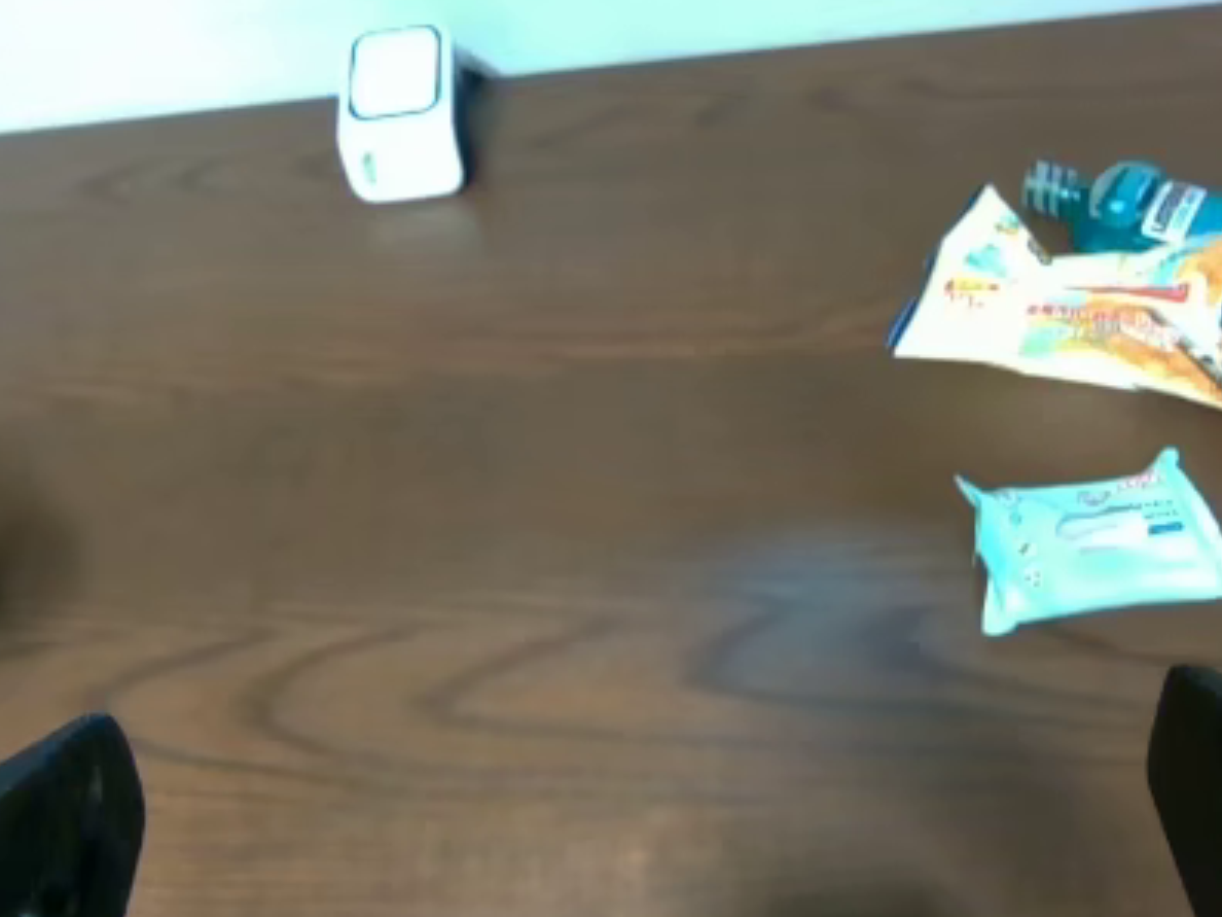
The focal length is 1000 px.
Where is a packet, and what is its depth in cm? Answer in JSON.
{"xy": [1106, 544], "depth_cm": 48.7}
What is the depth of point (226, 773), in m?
0.50
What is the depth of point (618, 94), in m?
0.83
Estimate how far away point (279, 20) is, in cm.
83.7
